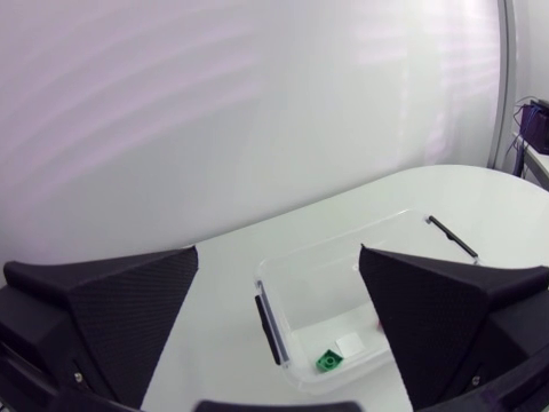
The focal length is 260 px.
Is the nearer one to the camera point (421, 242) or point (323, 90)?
point (421, 242)

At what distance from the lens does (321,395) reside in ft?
1.046

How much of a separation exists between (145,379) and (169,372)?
0.420 meters

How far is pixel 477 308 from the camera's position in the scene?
4.1cm

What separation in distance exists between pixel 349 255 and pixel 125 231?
54.7 cm

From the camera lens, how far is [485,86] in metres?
0.854

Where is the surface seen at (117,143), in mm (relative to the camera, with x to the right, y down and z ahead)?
(-352, -133, 490)

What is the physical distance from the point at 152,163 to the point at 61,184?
0.833 ft

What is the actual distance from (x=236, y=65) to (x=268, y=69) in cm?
7.6

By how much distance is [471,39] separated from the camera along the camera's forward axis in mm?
690

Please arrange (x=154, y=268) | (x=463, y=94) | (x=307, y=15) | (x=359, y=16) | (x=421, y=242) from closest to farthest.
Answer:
(x=154, y=268)
(x=421, y=242)
(x=307, y=15)
(x=359, y=16)
(x=463, y=94)

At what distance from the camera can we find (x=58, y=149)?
0.432 m

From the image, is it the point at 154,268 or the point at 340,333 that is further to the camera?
the point at 340,333

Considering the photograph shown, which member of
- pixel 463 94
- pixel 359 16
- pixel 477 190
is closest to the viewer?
pixel 359 16

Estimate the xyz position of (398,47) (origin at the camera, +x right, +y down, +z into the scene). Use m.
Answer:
(0.377, -0.472, 0.611)

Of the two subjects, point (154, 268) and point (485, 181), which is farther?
point (485, 181)

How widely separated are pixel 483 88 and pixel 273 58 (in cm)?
108.8

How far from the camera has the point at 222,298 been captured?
511mm

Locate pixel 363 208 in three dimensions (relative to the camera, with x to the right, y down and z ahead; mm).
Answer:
(246, 10, 692)

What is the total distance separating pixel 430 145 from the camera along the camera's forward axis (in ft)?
2.839

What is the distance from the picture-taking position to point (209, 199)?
2.116 feet

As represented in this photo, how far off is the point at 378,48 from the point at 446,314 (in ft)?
2.491

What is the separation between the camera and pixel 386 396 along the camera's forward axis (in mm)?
292
